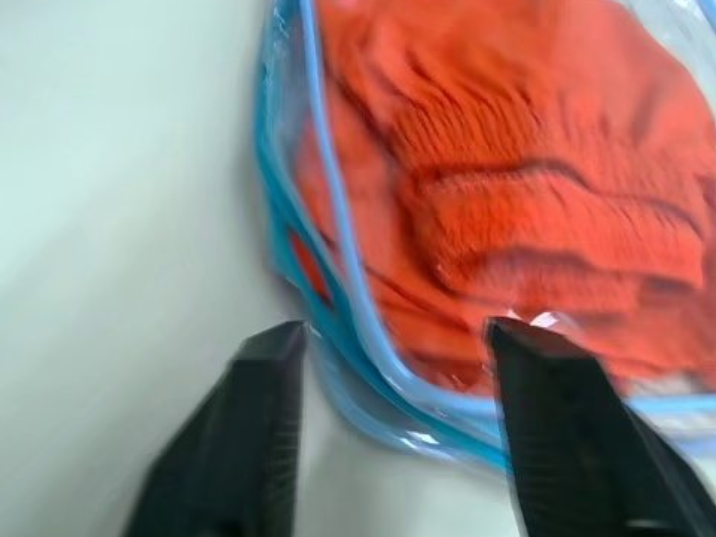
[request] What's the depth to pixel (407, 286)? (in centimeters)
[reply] 15.5cm
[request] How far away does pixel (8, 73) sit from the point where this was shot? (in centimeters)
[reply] 19.9cm
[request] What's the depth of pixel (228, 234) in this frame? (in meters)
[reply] 0.178m
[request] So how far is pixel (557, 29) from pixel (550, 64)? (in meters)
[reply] 0.032m
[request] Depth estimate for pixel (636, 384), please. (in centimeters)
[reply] 16.7cm
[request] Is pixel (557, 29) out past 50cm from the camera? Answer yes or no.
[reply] no
